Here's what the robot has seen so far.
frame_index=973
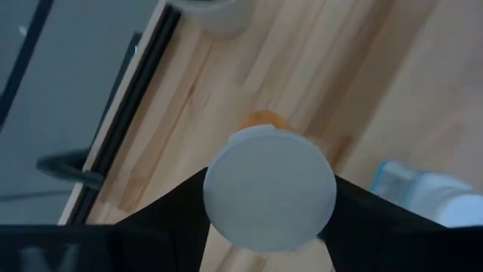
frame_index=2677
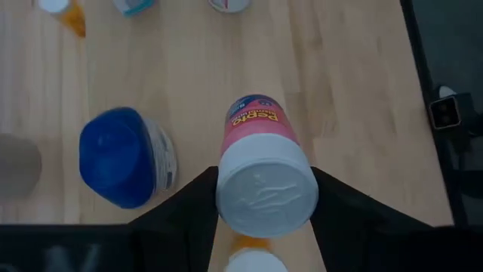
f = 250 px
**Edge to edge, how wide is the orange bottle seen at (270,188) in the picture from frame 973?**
Just about 1.7 in.

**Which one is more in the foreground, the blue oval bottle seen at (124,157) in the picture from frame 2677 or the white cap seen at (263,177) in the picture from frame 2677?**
The white cap is nearer the lens.

